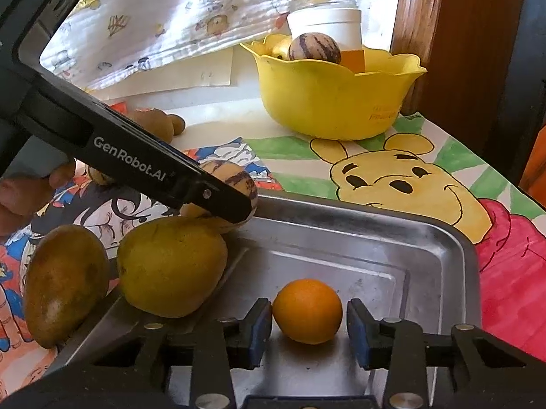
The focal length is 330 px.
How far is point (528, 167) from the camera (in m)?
0.51
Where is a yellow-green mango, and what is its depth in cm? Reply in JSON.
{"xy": [171, 265], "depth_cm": 14.9}
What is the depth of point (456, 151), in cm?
37.4
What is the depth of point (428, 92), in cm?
43.5
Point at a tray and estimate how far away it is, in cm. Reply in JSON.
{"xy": [350, 249], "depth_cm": 22.3}
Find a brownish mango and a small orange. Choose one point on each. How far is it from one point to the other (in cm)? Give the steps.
Brownish mango: pixel (65, 283), depth ≈ 13.9 cm
Small orange: pixel (307, 311), depth ≈ 14.1 cm
Gap in the image plane ≈ 12.9 cm
Depth gap = 14.1 − 13.9 = 0.2 cm
Straight-line distance = √(gap in the image plane² + depth gap²) = √(12.9² + 0.2²) = 12.9 cm
